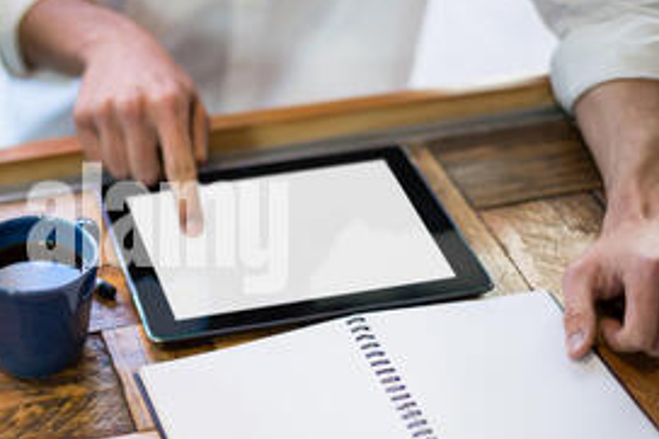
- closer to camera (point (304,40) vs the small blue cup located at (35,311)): the small blue cup located at (35,311)
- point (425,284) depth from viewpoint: 92.4 centimeters
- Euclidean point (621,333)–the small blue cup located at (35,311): 36.4 centimeters
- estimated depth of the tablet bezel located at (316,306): 91.1 centimeters
